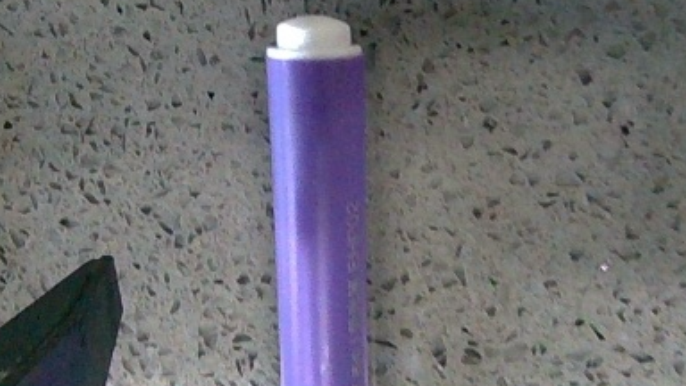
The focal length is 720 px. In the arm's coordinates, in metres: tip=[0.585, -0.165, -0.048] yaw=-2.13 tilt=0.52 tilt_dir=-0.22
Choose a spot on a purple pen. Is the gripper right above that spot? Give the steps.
Purple pen: at (315, 59)
Going straight down, the gripper lands at: (407, 251)
Gap right in the image ≈ -0.015 m
Gap up in the image ≈ 0.033 m
Image right, in the arm's axes = (cos(yaw), sin(yaw)) = (cos(-2.13), sin(-2.13)) = (-0.531, -0.848)
Image up, in the arm's axes = (-sin(yaw), cos(yaw)) = (0.848, -0.531)
Move = gap right × image right + gap up × image up = -0.015 × (-0.531, -0.848) + 0.033 × (0.848, -0.531) = (0.036, -0.005) m
Goal = tip + move = (0.585, -0.165) + (0.036, -0.005) = (0.621, -0.170) m
Length of the move = √(0.036² + (-0.005)²) = 0.036 m
Lined up (within 0.02 m)? 0.036 ≥ 0.02, so no
